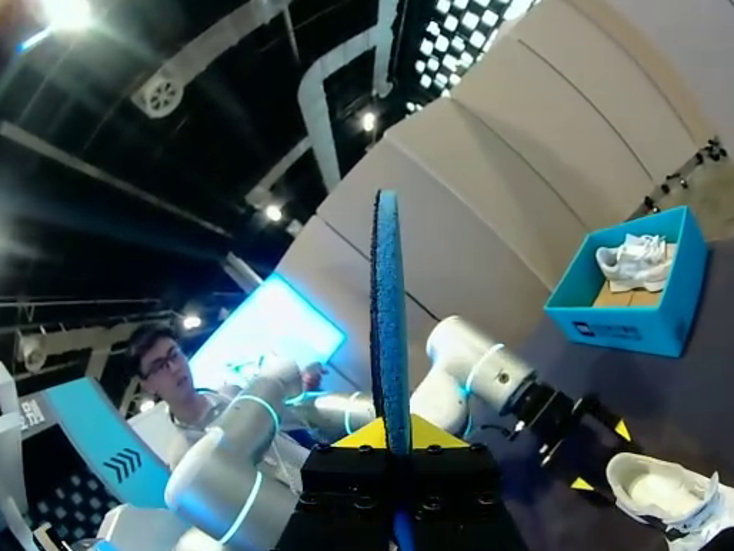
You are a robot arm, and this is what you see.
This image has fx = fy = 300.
**Question:** the depth at the spot at pixel (x=377, y=160)?
[A] 1.9 m
[B] 3.4 m
**Answer:** [A]

**Question:** What's the distance between the spot at pixel (x=539, y=240) and the spot at pixel (x=230, y=237)?
[A] 5.8 m
[B] 11.9 m
**Answer:** [A]

**Question:** In this picture, how far from the camera is the spot at pixel (x=230, y=237)?
[A] 5.9 m
[B] 9.1 m
[C] 3.8 m
**Answer:** [A]

**Question:** Hey, which is nearer the camera, the spot at pixel (x=526, y=287) or the spot at pixel (x=313, y=199)?
[A] the spot at pixel (x=313, y=199)
[B] the spot at pixel (x=526, y=287)
**Answer:** [B]

**Question:** the depth at the spot at pixel (x=453, y=224)?
[A] 7.0 m
[B] 1.8 m
[C] 3.6 m
[D] 0.9 m
**Answer:** [B]

**Question:** Identify whichever of the spot at pixel (x=213, y=169) and the spot at pixel (x=539, y=240) lies farther from the camera.
[A] the spot at pixel (x=539, y=240)
[B] the spot at pixel (x=213, y=169)
**Answer:** [B]

